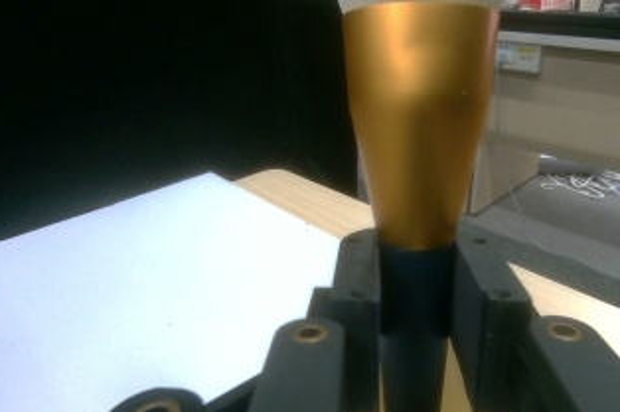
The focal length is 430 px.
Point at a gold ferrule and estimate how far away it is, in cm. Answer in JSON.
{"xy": [419, 44], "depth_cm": 7.1}
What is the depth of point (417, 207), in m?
0.08
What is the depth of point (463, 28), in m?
0.07
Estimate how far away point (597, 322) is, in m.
0.33
